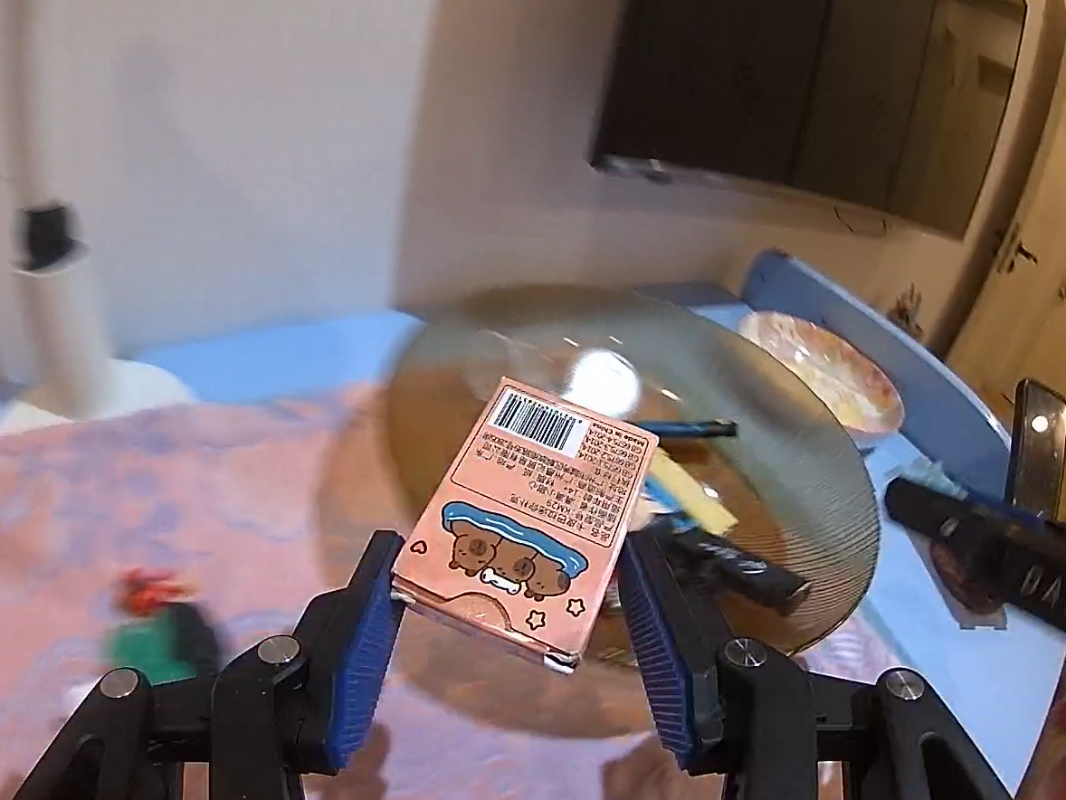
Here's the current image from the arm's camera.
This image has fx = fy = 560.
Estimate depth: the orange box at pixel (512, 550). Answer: Somewhere near 111 millimeters.
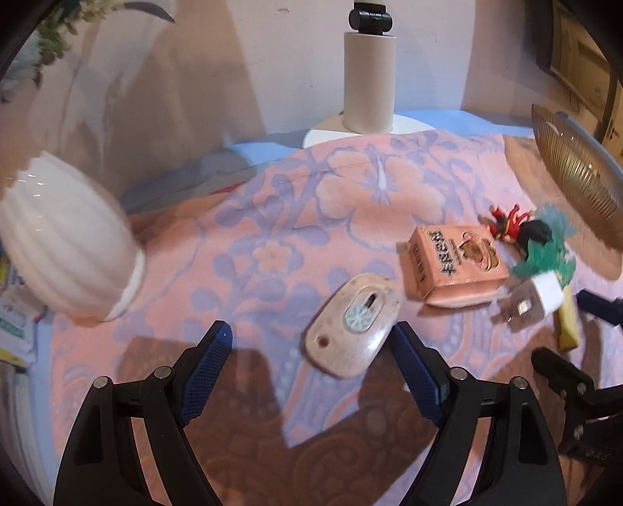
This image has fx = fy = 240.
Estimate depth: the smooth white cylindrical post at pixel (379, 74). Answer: Somewhere near 147 millimeters.
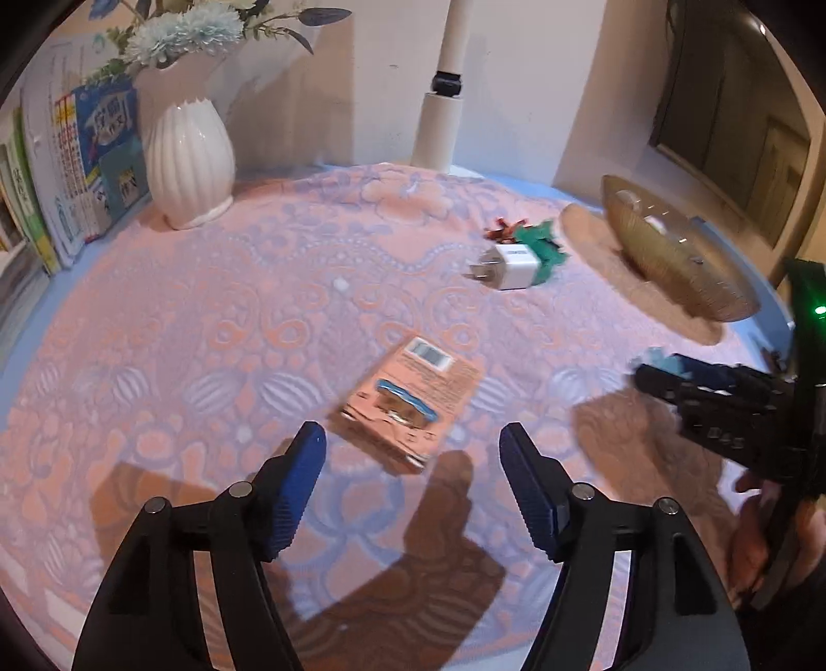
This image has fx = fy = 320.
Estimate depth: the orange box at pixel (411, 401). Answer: Somewhere near 143 millimeters.
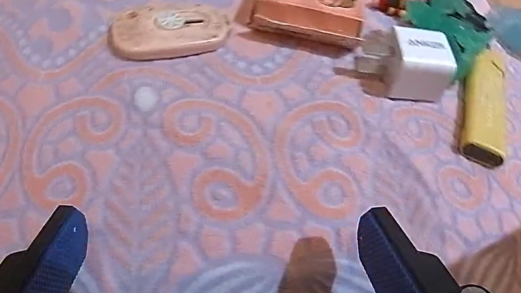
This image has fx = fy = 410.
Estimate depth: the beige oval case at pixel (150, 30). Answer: Somewhere near 189 millimeters.
